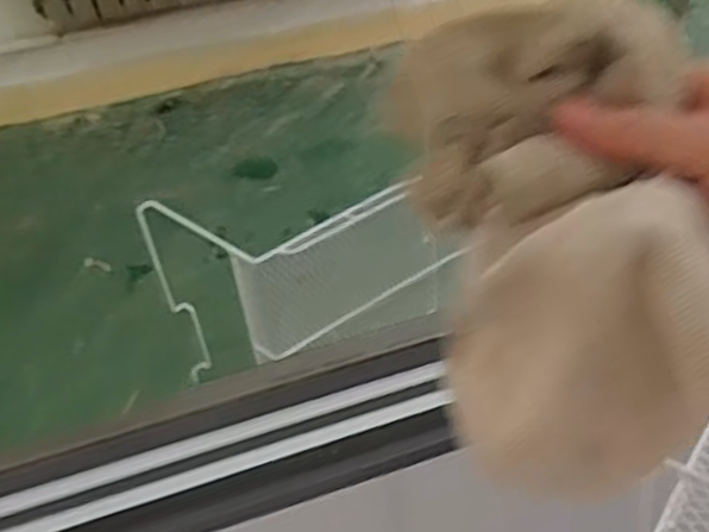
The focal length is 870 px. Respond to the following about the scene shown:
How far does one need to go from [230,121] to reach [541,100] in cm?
257.8

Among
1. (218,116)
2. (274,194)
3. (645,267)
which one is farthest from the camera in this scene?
(218,116)

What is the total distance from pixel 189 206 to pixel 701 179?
7.659ft

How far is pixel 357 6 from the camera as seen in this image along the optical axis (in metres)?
2.808

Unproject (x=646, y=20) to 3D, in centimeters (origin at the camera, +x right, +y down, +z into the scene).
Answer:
(10.6, -8.9, 31.4)

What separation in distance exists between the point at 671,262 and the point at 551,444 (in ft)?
0.273

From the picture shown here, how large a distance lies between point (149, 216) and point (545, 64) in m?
1.171

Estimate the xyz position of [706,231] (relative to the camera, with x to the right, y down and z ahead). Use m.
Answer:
(0.113, -0.011, 0.272)

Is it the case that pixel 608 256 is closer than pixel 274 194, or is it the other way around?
pixel 608 256

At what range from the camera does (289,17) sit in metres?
2.836

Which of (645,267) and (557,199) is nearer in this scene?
(645,267)

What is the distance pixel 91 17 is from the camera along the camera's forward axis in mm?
2601

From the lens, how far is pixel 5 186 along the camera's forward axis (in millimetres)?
2708

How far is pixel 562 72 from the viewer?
311 mm

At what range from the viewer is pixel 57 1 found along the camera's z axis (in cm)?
255.9

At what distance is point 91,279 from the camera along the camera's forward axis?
7.700 feet

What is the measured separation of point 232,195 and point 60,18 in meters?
0.667

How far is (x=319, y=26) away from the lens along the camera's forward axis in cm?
286.2

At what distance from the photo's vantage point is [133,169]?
2.703m

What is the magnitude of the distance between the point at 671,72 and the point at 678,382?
0.116 meters

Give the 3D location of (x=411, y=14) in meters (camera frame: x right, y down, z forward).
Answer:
(0.186, -0.801, 2.844)

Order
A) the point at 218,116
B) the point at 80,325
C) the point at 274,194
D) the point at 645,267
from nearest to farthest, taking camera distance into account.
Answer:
the point at 645,267
the point at 80,325
the point at 274,194
the point at 218,116

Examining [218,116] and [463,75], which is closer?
[463,75]
